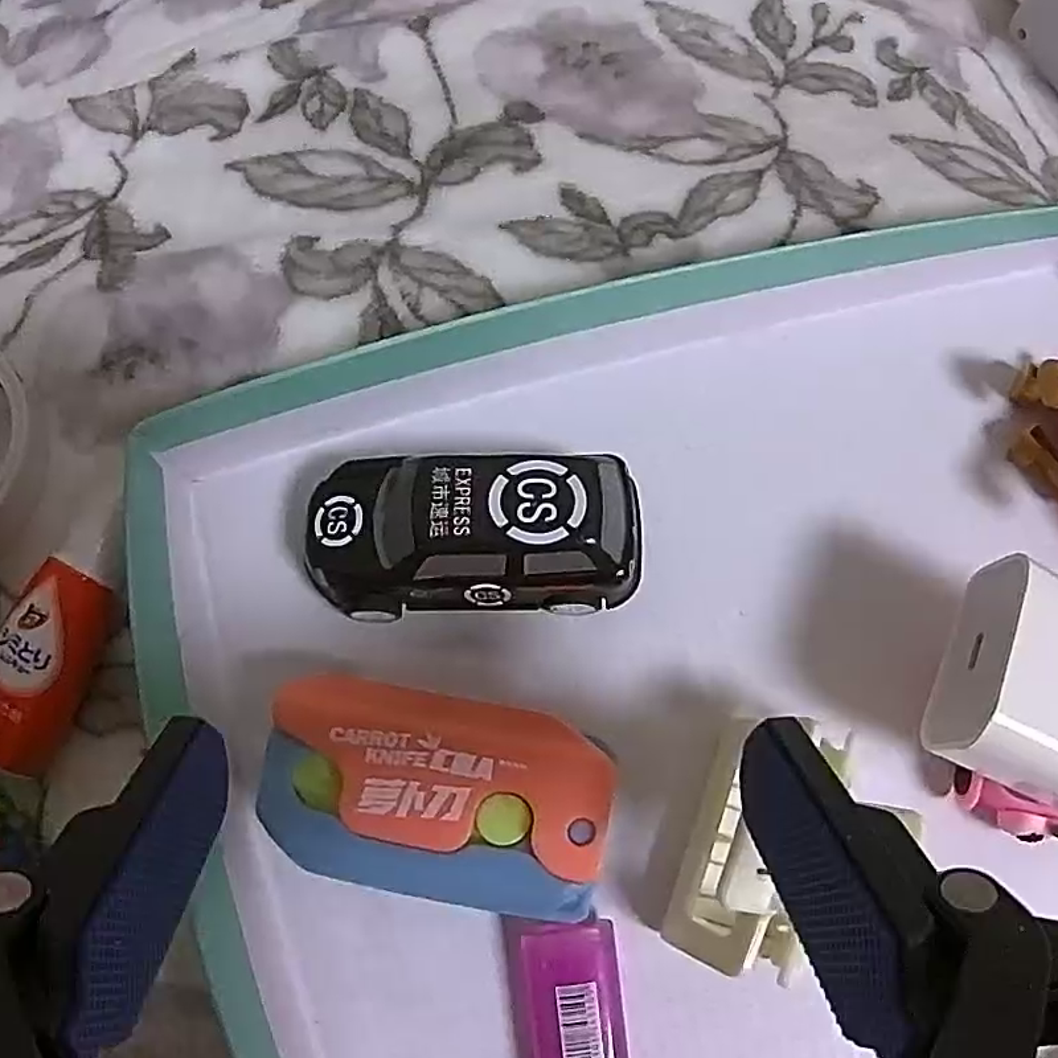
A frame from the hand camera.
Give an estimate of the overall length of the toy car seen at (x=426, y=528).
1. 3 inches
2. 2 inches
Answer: 1. 3 inches
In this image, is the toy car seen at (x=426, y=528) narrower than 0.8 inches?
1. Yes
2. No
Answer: 2. No
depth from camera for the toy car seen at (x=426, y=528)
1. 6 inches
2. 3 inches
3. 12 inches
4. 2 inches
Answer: 1. 6 inches
